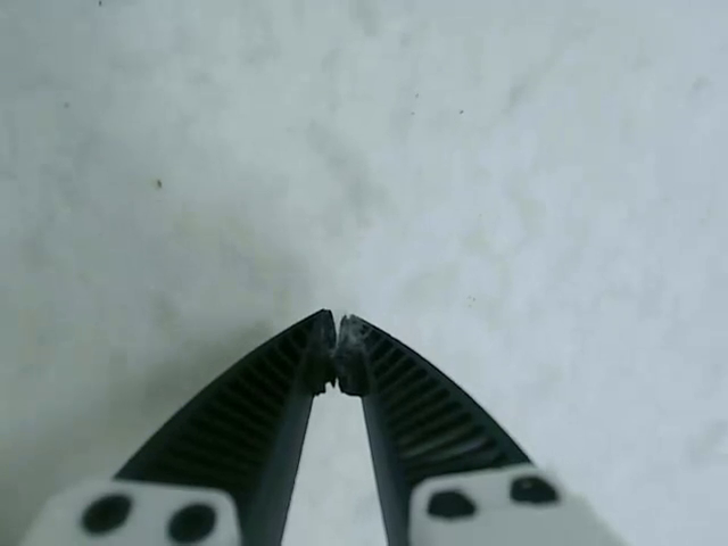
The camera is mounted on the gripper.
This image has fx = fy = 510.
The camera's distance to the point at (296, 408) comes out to 4.3 inches.
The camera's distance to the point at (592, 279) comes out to 6.9 inches.
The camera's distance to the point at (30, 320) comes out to 5.6 inches.
